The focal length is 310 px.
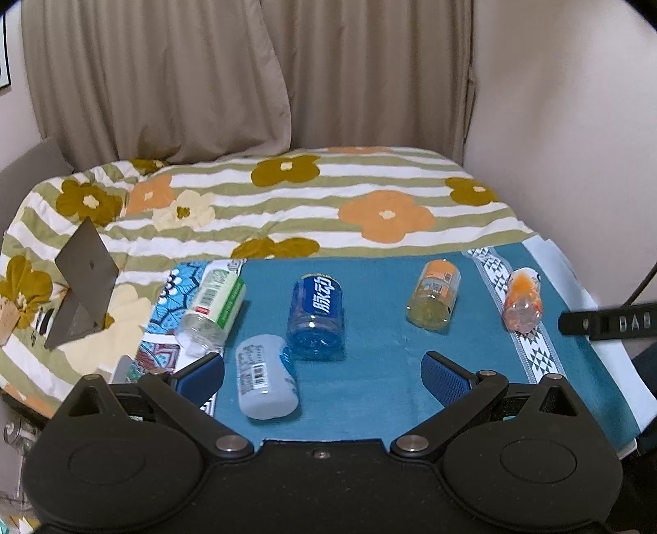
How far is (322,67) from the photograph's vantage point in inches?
42.55

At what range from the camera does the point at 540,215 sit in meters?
0.869

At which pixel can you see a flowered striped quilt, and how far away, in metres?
[288, 197], 0.961 metres

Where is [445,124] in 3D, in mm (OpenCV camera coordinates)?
(603, -791, 1264)

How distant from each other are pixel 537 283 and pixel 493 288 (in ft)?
0.255

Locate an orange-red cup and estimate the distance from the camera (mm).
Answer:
(524, 304), 335 mm

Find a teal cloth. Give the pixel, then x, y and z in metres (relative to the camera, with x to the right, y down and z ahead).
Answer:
[378, 370], at (0.064, 0.097, 0.341)

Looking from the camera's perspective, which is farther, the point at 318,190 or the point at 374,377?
the point at 318,190

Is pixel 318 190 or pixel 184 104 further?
pixel 184 104

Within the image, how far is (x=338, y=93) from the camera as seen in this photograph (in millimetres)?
1191

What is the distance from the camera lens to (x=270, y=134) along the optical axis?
120.6 centimetres

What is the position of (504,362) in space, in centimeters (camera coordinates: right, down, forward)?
(23.2, 9.8, 33.4)

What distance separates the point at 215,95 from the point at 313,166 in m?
0.583

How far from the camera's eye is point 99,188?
1.014 m

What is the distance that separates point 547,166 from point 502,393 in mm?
1085

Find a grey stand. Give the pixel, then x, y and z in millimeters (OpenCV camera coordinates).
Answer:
(80, 279), at (-567, -14, 554)

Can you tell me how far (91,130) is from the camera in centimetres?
104.8

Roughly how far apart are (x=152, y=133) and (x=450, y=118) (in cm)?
145.4

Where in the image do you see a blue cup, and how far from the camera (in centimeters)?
(316,318), 32.4 centimeters

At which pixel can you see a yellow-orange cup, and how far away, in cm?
(434, 294), 34.6 cm

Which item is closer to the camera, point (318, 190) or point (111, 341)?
point (111, 341)

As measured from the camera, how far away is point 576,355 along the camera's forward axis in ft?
1.048

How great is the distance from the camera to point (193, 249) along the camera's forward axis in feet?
2.691
